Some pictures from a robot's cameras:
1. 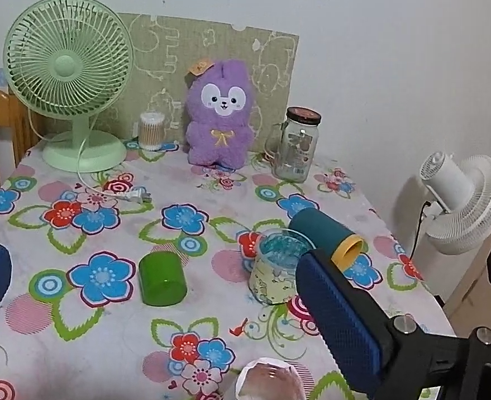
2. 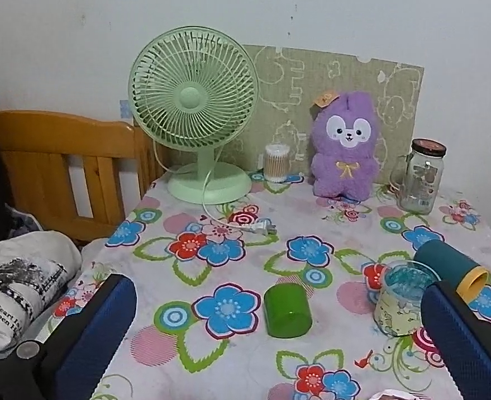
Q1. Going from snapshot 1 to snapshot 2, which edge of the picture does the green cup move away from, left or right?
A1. Left

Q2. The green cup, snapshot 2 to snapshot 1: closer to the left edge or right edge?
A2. Left edge

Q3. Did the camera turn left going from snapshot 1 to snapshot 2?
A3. Yes

